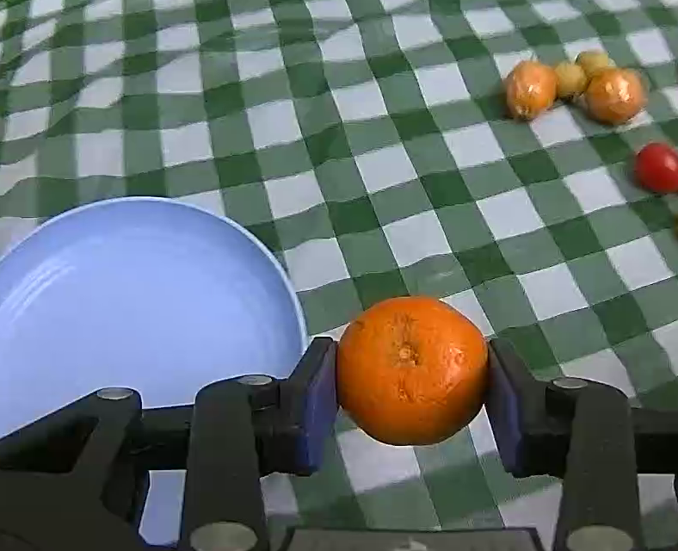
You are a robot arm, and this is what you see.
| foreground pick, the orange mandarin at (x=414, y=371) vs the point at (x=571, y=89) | orange mandarin at (x=414, y=371) |
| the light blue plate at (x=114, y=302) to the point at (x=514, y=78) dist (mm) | 281 |
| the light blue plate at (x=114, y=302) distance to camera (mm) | 334 |
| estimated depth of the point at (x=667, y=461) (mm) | 89 |
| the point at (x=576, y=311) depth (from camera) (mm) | 325 |
